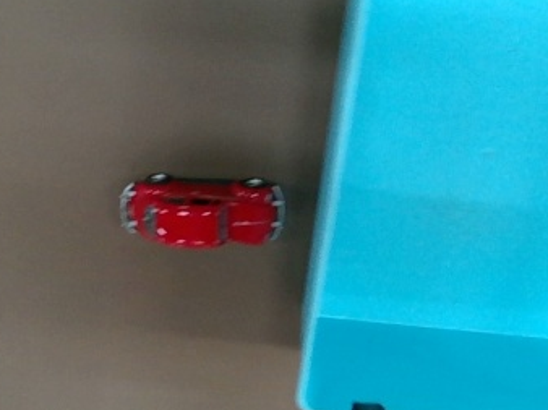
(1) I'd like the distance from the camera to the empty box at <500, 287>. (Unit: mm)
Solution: I'd say 487 mm.
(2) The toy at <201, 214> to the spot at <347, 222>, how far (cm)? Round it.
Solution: Close to 11 cm.
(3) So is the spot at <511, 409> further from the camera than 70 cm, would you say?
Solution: no
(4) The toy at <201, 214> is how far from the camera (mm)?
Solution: 420 mm, roughly.
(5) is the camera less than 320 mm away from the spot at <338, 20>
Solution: no
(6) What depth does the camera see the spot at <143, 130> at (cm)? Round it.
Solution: That's 44 cm.
